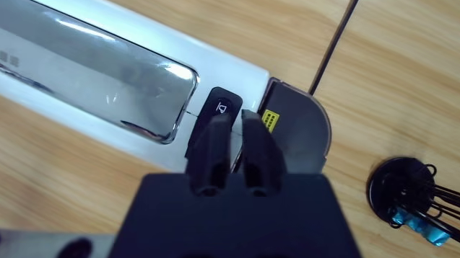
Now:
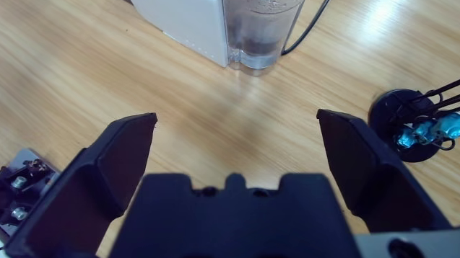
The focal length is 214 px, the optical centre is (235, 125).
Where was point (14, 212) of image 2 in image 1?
out of view
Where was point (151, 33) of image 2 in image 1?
hidden
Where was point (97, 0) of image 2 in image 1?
hidden
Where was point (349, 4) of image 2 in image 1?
[348, 65]
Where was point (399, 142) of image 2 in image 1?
[393, 218]
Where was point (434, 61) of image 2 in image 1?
[432, 120]
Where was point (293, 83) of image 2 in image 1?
hidden
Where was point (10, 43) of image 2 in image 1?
[1, 154]
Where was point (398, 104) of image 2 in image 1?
[395, 175]
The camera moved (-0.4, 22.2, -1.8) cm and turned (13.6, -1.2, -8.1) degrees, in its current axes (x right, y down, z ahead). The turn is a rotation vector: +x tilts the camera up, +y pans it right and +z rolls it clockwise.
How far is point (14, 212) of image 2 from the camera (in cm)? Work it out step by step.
Same point in image 1: out of view, so can't triangulate
Depth by eye ≈ 26.5 cm
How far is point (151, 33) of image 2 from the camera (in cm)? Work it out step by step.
Same point in image 1: hidden, so can't triangulate
Depth by eye ≈ 36.3 cm
